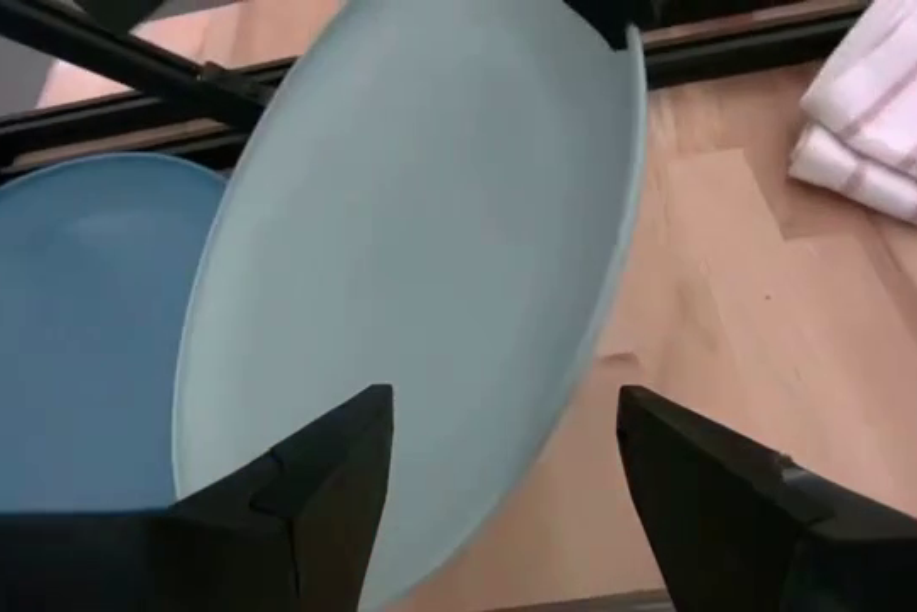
The round grey plastic plate at (440, 104) doesn't move. Which way, right or left, does the light blue plate at (51, 272) need to travel in the image to reach it?
a: right
b: left
Answer: a: right
Is the light blue plate at (51, 272) located up or down from the round grey plastic plate at (440, 104), as seen in the picture?
a: down
b: up
Answer: a: down
Hey, if I nudge the gripper 25 centimetres forward, are the fingertips going to end up past the round grey plastic plate at (440, 104)?
a: Yes
b: No
Answer: a: Yes
If the light blue plate at (51, 272) were pushed to the round grey plastic plate at (440, 104), would it move closer to the viewer or farther from the viewer?
a: closer
b: farther
Answer: a: closer
